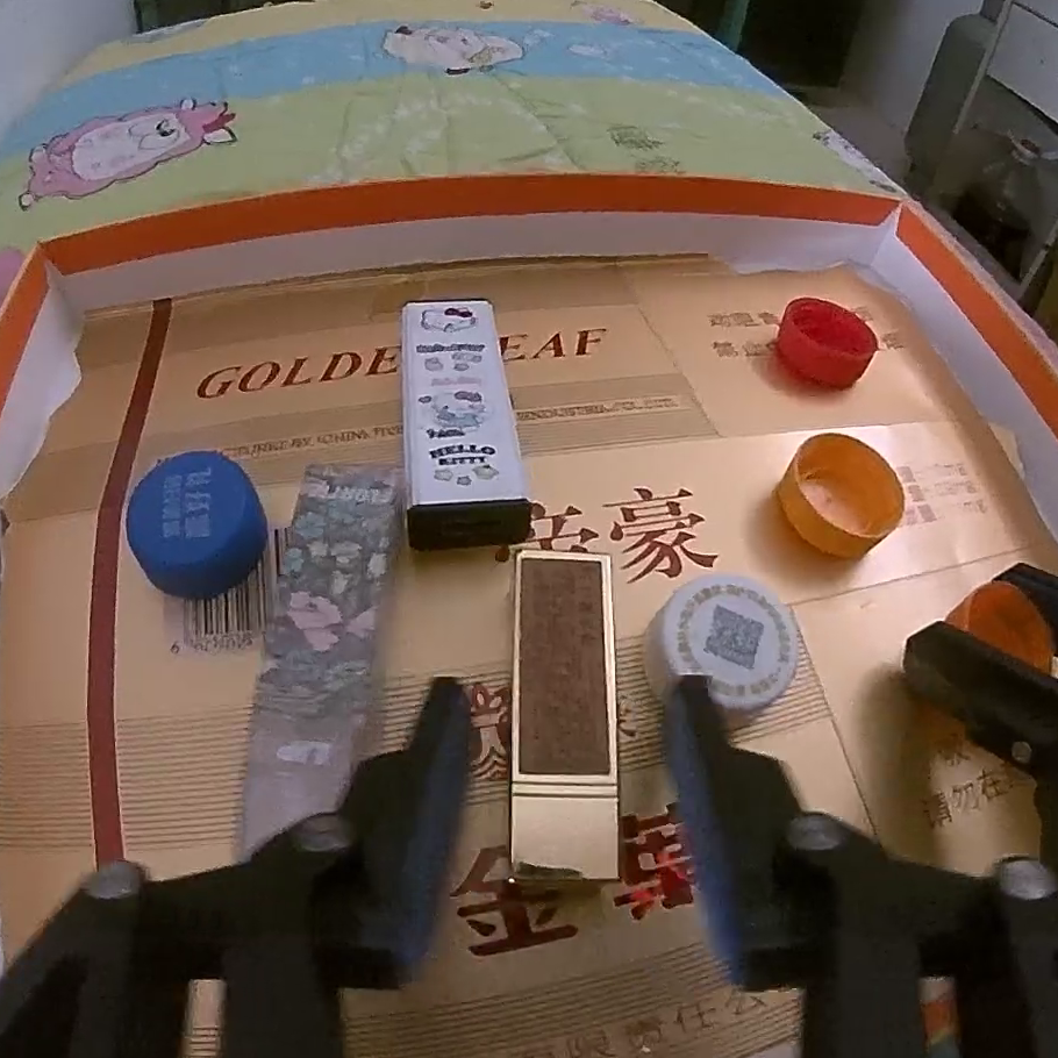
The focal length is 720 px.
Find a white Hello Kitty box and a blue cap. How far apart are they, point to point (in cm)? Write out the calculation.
White Hello Kitty box: at (469, 494), depth ≈ 13.6 cm
Blue cap: at (191, 521), depth ≈ 12.5 cm
Gap in the image plane ≈ 5.5 cm
Depth gap = 13.6 − 12.5 = 1.1 cm
Total distance = √(gap in the image plane² + depth gap²) = √(5.5² + 1.1²) = 5.6 cm
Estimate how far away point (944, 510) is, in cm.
17.7
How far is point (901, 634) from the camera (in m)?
0.15
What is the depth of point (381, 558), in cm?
12.3
